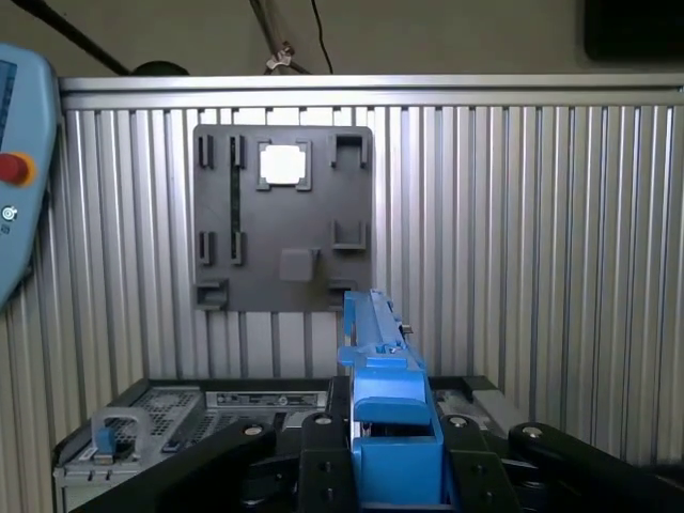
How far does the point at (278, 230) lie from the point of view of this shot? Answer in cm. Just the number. 49
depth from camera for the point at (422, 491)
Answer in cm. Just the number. 10
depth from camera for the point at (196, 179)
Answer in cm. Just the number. 48
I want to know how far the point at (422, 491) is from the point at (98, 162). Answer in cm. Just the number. 52
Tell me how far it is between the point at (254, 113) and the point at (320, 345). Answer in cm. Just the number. 28
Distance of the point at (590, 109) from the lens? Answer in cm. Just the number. 50
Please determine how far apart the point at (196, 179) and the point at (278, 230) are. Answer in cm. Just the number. 11
